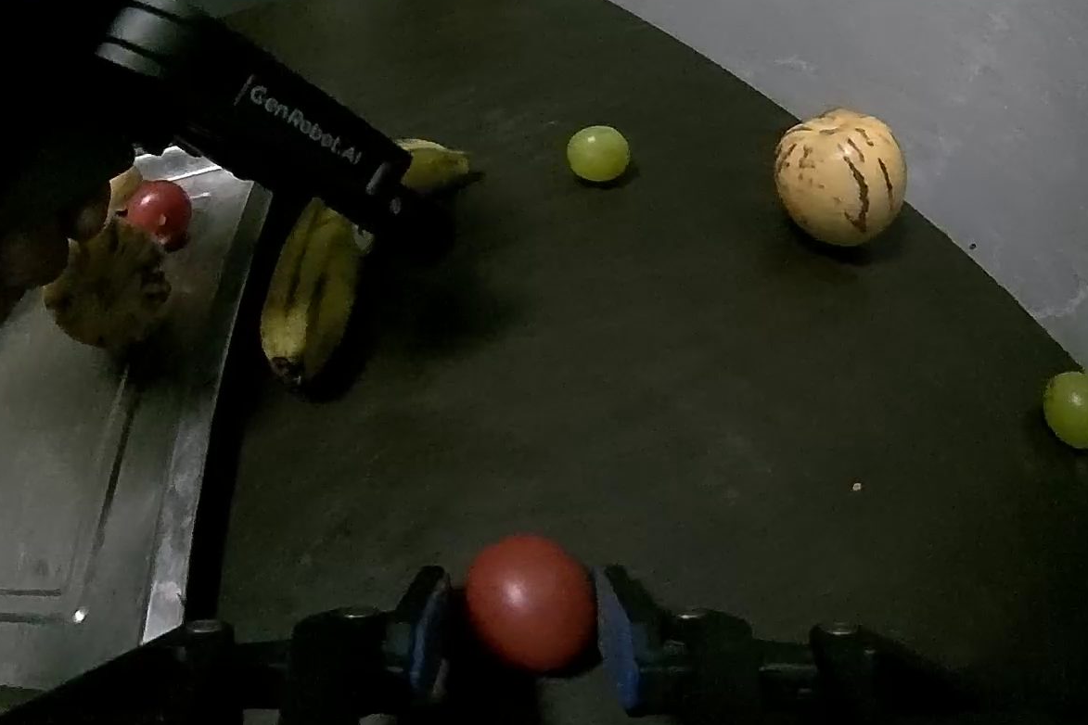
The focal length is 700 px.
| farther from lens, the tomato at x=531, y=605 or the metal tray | The metal tray |
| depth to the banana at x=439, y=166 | 24.9 centimeters |
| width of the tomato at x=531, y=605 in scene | 3.0 centimeters |
